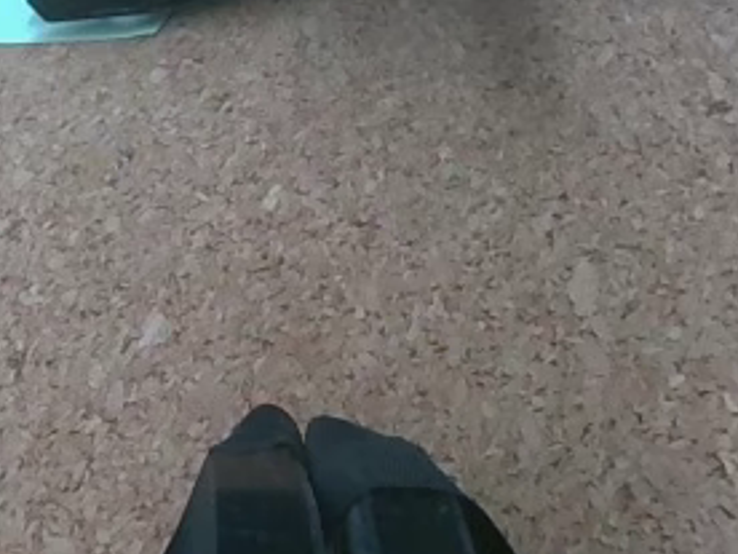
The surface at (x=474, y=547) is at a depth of 0.078 m.
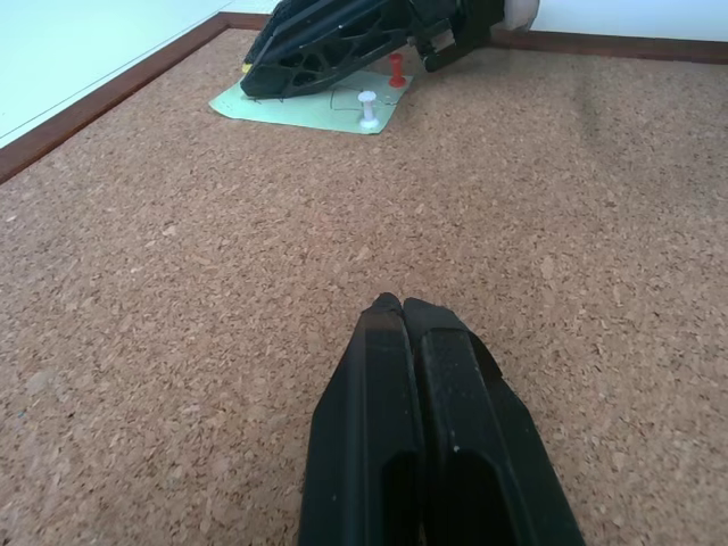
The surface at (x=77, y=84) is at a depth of 0.248 m.
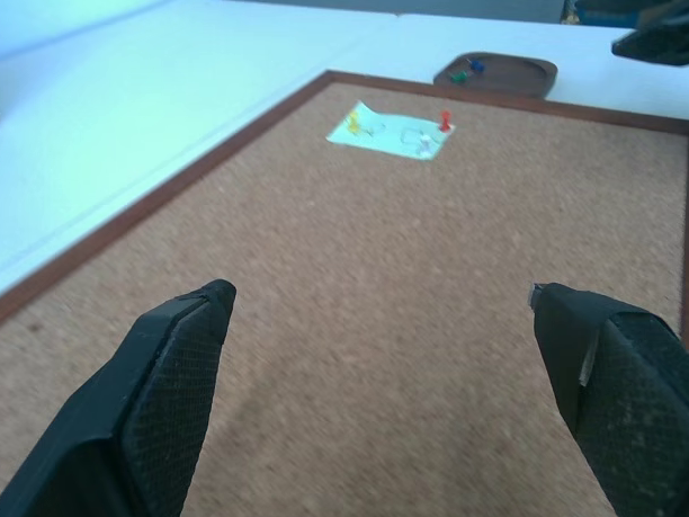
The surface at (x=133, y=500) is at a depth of 0.060 m.
